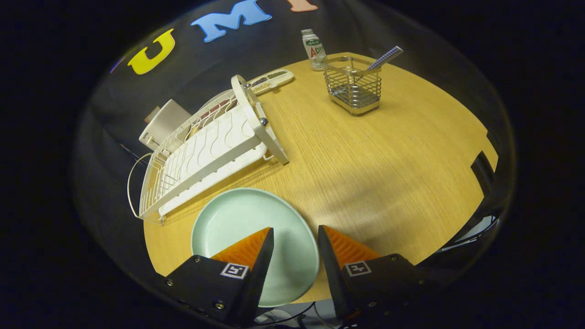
distance from camera to the wooden table at x=388, y=160: 17.0 cm
the spot at pixel x=406, y=106 range from camera: 20.2 cm
the spot at pixel x=257, y=206 / the spot at pixel x=363, y=242 distance: 14.2 cm
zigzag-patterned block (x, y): Not in the image
distance the spot at pixel x=194, y=216 to the pale green plate at x=237, y=224: 13.4 cm
